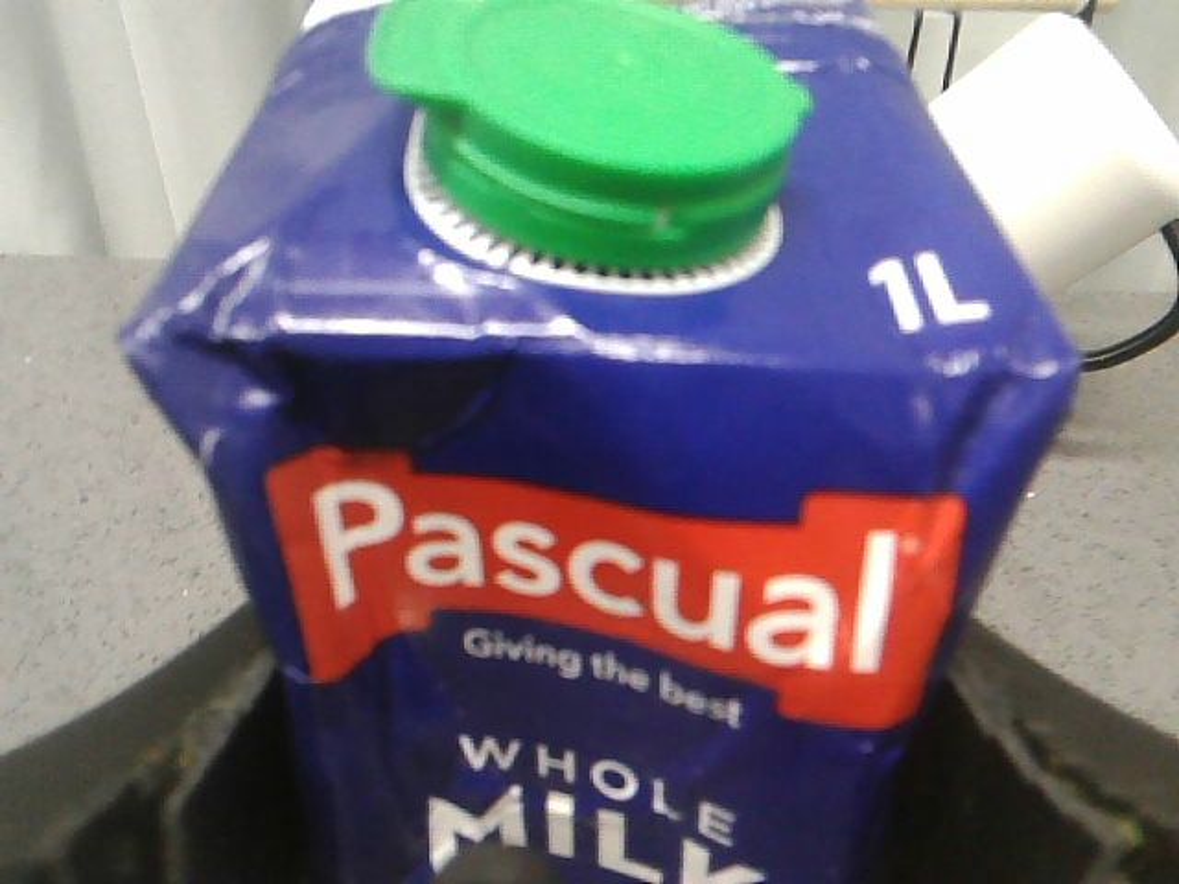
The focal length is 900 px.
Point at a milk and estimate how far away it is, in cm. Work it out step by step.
Location: (608, 461)
Opposite edges: (185, 442), (1050, 442)
Span in pixels = 1050 − 185 = 865 px
Real span ≈ 5.7 cm
Depth = focal length × real span ÷ span in pixels = 900 × 5.7 ÷ 865 = 5.9 cm
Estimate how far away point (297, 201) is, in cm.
6.5
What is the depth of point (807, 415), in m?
0.057
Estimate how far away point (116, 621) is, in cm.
30.5
